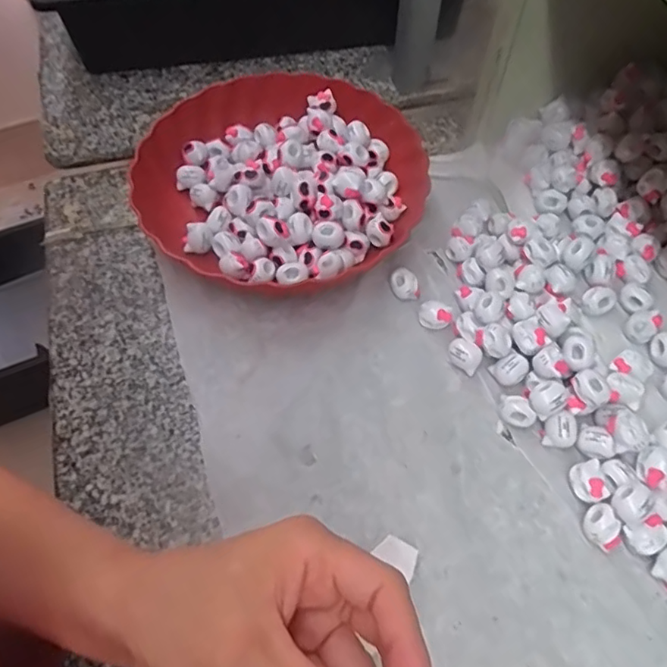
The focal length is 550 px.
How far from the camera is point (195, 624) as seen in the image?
196 millimetres

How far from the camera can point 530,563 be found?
0.35 metres

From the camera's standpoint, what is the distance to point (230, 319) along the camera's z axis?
0.44 meters

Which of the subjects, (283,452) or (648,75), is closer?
(283,452)

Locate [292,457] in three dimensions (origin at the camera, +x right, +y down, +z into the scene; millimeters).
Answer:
(-29, 86, 387)

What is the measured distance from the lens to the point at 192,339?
0.43m

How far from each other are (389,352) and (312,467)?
10.6 centimetres

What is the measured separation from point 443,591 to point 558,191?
0.32 metres

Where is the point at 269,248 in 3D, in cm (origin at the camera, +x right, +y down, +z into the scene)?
(-5.2, -7.0, 44.8)

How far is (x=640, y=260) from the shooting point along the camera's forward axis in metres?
0.43

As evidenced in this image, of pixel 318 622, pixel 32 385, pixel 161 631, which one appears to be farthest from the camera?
pixel 32 385

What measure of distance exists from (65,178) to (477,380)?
421mm

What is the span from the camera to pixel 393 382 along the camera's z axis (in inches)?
16.40

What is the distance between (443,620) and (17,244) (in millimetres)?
1299

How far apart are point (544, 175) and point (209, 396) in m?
0.34

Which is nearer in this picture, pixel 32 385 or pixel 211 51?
pixel 211 51

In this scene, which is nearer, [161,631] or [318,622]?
[161,631]

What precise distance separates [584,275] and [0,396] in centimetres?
109.8

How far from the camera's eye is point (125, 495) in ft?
1.24

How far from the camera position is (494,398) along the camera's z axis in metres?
0.41

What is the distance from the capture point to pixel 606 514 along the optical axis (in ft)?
1.15

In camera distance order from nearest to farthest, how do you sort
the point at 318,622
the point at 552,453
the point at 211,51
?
the point at 318,622, the point at 552,453, the point at 211,51

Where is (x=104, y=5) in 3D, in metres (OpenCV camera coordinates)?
(-0.219, -0.315, 0.517)
